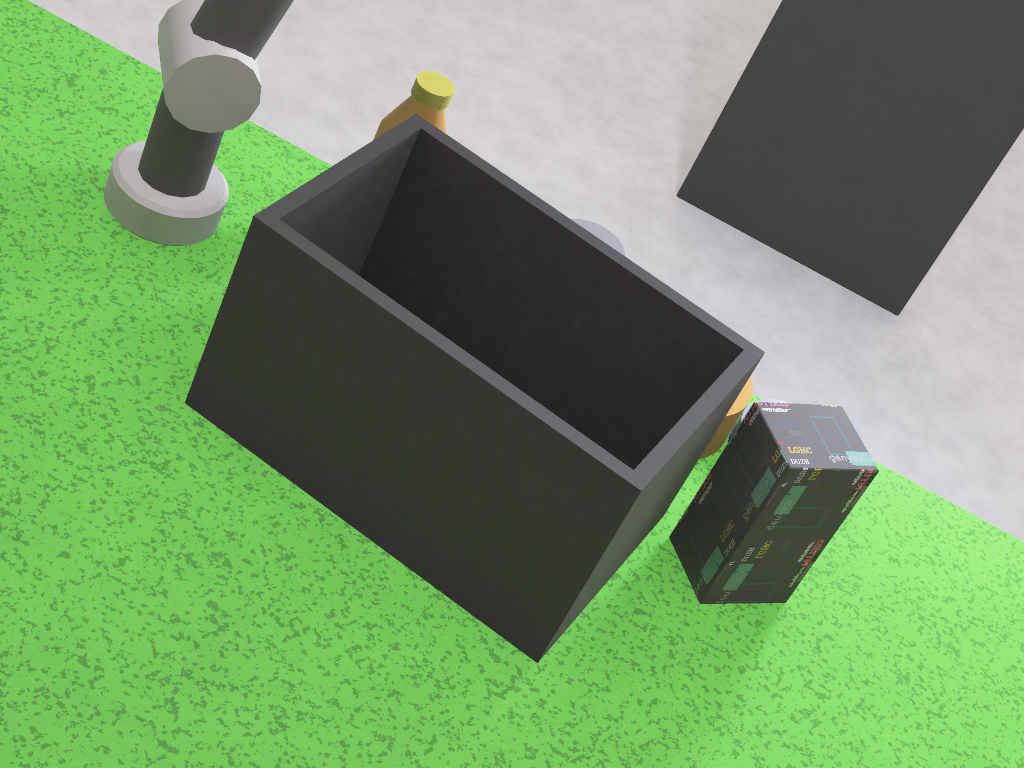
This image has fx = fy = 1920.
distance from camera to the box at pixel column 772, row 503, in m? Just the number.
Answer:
1.3
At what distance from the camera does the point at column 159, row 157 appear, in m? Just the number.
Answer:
1.4
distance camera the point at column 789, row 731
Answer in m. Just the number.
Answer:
1.3
